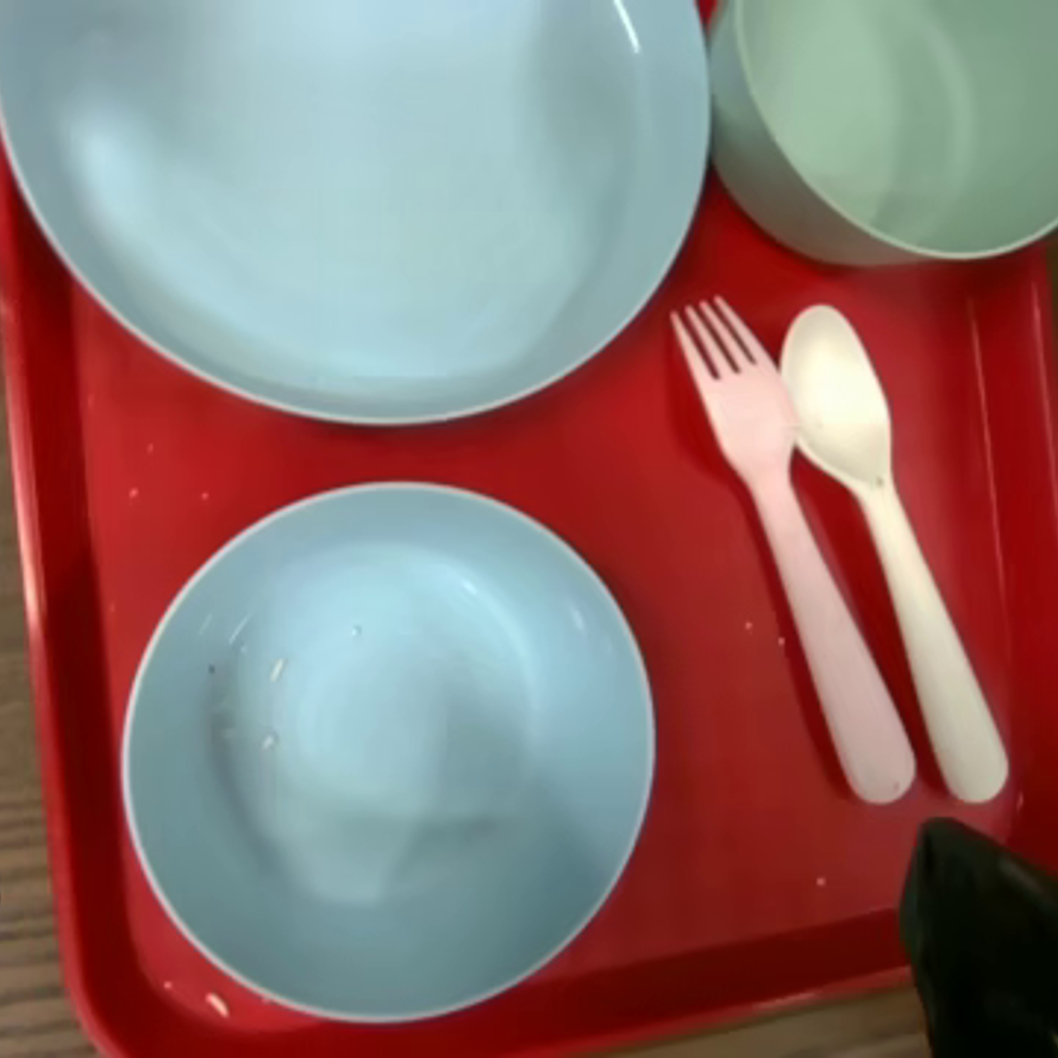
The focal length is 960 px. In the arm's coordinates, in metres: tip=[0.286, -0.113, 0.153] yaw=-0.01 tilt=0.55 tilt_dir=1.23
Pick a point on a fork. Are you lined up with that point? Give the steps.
Fork: pixel (730, 365)
Going straight down, the gripper lands at: (324, 695)
Gap right in the image ≈ 0.115 m
Gap up in the image ≈ 0.095 m
Image right, in the arm's axes = (cos(yaw), sin(yaw)) = (cos(-0.01), sin(-0.01)) = (1.000, -0.010)
Image up, in the arm's axes = (-sin(yaw), cos(yaw)) = (0.010, 1.000)
Move = gap right × image right + gap up × image up = 0.115 × (1.000, -0.010) + 0.095 × (0.010, 1.000) = (0.116, 0.094) m
Target = tip + move = (0.286, -0.113) + (0.116, 0.094) = (0.402, -0.019) m
Distance to move = √(0.116² + 0.094²) = 0.149 m
Lined up (within 0.02 m)? 0.149 ≥ 0.02, so no
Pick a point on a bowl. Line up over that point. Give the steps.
Bowl: pixel (392, 747)
Going straight down, the gripper lands at: (324, 695)
Gap right in the image ≈ 0.018 m
Gap up in the image ≈ -0.014 m
Image right, in the arm's axes = (cos(yaw), sin(yaw)) = (cos(-0.01), sin(-0.01)) = (1.000, -0.010)
Image up, in the arm's axes = (-sin(yaw), cos(yaw)) = (0.010, 1.000)
Move = gap right × image right + gap up × image up = 0.018 × (1.000, -0.010) + (-0.014) × (0.010, 1.000) = (0.018, -0.014) m
Target = tip + move = (0.286, -0.113) + (0.018, -0.014) = (0.304, -0.127) m
Distance to move = √(0.018² + (-0.014)²) = 0.023 m
Already lined up (within 0.02 m)? 0.023 ≥ 0.02, so no
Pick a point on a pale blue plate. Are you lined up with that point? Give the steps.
Pale blue plate: pixel (365, 189)
Going straight down, the gripper lands at: (324, 695)
Gap right in the image ≈ 0.008 m
Gap up in the image ≈ 0.138 m
Image right, in the arm's axes = (cos(yaw), sin(yaw)) = (cos(-0.01), sin(-0.01)) = (1.000, -0.010)
Image up, in the arm's axes = (-sin(yaw), cos(yaw)) = (0.010, 1.000)
Move = gap right × image right + gap up × image up = 0.008 × (1.000, -0.010) + 0.138 × (0.010, 1.000) = (0.009, 0.138) m
Target = tip + move = (0.286, -0.113) + (0.009, 0.138) = (0.295, 0.025) m
Distance to move = √(0.009² + 0.138²) = 0.138 m
Lined up (within 0.02 m)? 0.138 ≥ 0.02, so no
